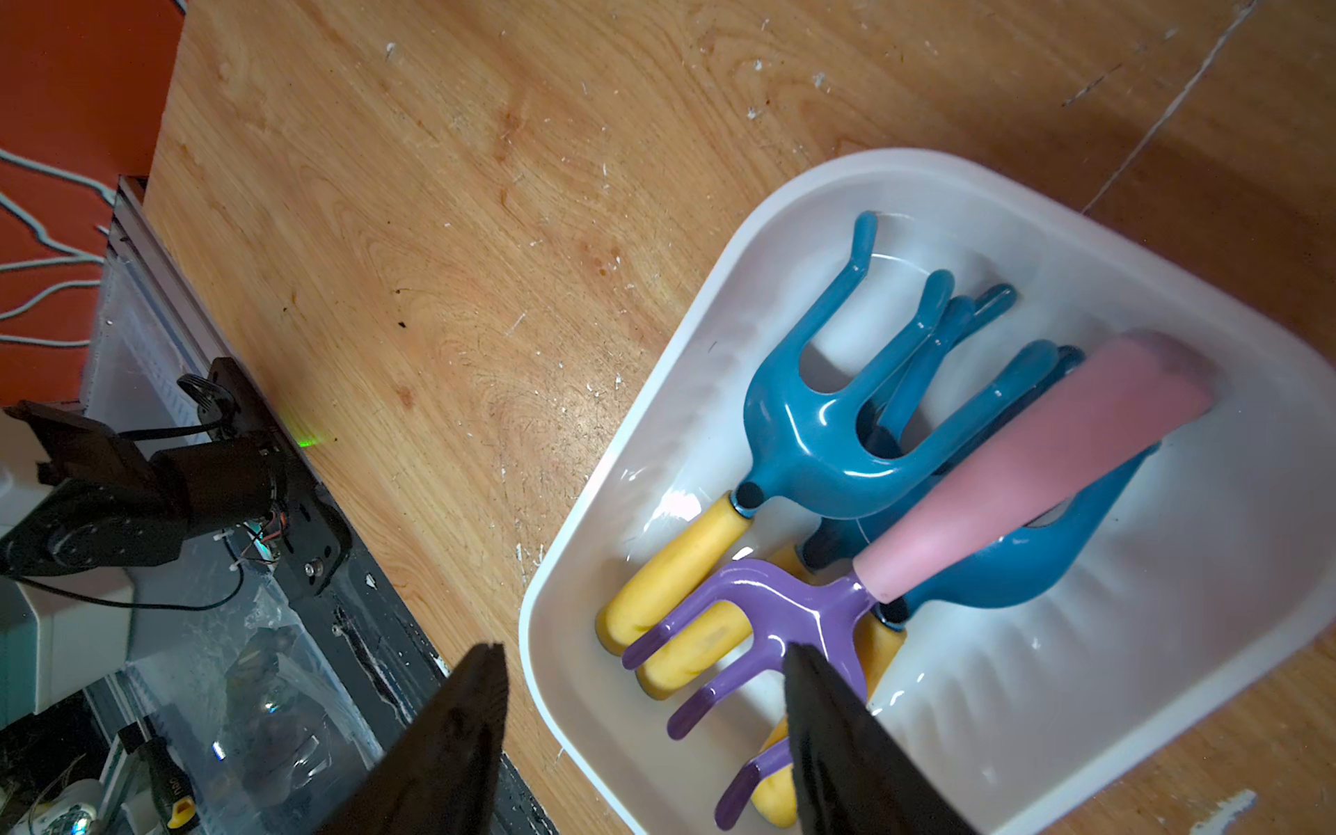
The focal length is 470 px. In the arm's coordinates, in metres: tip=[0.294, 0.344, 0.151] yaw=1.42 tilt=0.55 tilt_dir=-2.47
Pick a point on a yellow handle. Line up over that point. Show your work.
Yellow handle: pixel (679, 566)
Where the gripper would land: (771, 502)
Offset right in the picture: about -0.037 m
Offset up in the picture: about -0.028 m
Picture right, in the arm's axes = (cos(yaw), sin(yaw)) = (cos(1.42), sin(1.42)) = (0.150, 0.989)
Picture up, in the arm's axes = (-sin(yaw), cos(yaw)) = (-0.989, 0.150)
Move = offset right * picture right + offset up * picture up = -0.037 * (0.150, 0.989) + (-0.028) * (-0.989, 0.150) = (0.022, -0.041) m
Target = tip + move = (0.294, 0.344) + (0.022, -0.041) = (0.316, 0.303) m
Length of the move = sqrt(0.022^2 + (-0.041)^2) = 0.047 m
Lined up before moving (within 0.02 m)? 0.047 >= 0.02, so no
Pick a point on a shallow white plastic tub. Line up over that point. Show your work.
Shallow white plastic tub: pixel (1027, 700)
Where the gripper would land: (771, 502)
Offset right in the picture: about 0.090 m
Offset up in the picture: about -0.045 m
Picture right, in the arm's axes = (cos(yaw), sin(yaw)) = (cos(1.42), sin(1.42)) = (0.150, 0.989)
Picture up, in the arm's axes = (-sin(yaw), cos(yaw)) = (-0.989, 0.150)
Move = offset right * picture right + offset up * picture up = 0.090 * (0.150, 0.989) + (-0.045) * (-0.989, 0.150) = (0.058, 0.082) m
Target = tip + move = (0.294, 0.344) + (0.058, 0.082) = (0.352, 0.426) m
Length of the move = sqrt(0.058^2 + 0.082^2) = 0.100 m
Lined up before moving (within 0.02 m)? 0.100 >= 0.02, so no
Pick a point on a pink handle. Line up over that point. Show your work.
Pink handle: pixel (1138, 390)
Where the gripper would land: (771, 502)
Offset right in the picture: about 0.101 m
Offset up in the picture: about 0.052 m
Picture right, in the arm's axes = (cos(yaw), sin(yaw)) = (cos(1.42), sin(1.42)) = (0.150, 0.989)
Picture up, in the arm's axes = (-sin(yaw), cos(yaw)) = (-0.989, 0.150)
Move = offset right * picture right + offset up * picture up = 0.101 * (0.150, 0.989) + 0.052 * (-0.989, 0.150) = (-0.036, 0.108) m
Target = tip + move = (0.294, 0.344) + (-0.036, 0.108) = (0.258, 0.452) m
Length of the move = sqrt((-0.036)^2 + 0.108^2) = 0.114 m
Lined up before moving (within 0.02 m)? 0.114 >= 0.02, so no
